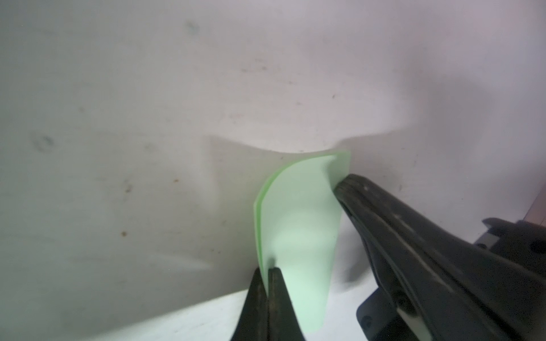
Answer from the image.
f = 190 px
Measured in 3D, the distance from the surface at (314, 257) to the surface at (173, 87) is 4.0 inches.
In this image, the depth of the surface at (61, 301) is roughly 2.5 inches.
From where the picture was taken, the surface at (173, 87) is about 2.1 inches away.
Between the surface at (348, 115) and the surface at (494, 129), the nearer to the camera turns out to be the surface at (348, 115).
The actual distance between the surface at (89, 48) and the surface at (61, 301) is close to 3.0 inches.
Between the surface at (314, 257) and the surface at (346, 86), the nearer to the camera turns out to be the surface at (346, 86).
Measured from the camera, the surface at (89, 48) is 1.8 inches away.
